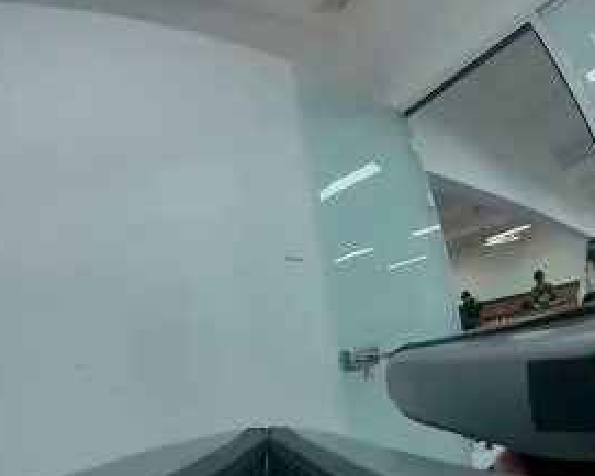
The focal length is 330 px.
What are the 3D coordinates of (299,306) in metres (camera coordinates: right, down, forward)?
(0.010, 0.258, 1.240)

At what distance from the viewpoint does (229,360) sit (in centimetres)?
102.7

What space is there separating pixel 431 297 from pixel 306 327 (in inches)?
28.87

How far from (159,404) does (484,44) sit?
86.74 inches

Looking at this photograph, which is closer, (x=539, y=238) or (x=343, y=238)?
(x=343, y=238)

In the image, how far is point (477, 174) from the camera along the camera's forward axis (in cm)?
286.8

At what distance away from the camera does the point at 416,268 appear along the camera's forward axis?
1.600 meters

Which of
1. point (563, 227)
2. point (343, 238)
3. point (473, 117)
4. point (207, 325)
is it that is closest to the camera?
point (207, 325)

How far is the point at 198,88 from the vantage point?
1314mm

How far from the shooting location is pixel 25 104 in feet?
2.940

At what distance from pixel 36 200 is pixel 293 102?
1.208m

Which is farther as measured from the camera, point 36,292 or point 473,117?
point 473,117

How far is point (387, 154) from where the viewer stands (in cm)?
179.9

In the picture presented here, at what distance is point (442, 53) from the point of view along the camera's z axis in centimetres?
178.0

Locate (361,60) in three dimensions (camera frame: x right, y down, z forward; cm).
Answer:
(46.7, -127.9, 226.3)

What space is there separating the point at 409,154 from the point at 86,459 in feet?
6.693

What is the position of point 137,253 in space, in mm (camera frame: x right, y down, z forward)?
(-509, 43, 982)

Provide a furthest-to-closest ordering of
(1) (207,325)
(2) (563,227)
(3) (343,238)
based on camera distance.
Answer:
(2) (563,227) → (3) (343,238) → (1) (207,325)

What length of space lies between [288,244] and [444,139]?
6.489ft

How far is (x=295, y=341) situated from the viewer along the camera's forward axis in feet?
3.864

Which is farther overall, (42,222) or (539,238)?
(539,238)

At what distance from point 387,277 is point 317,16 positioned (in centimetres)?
197.3

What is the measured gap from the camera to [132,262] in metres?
0.966
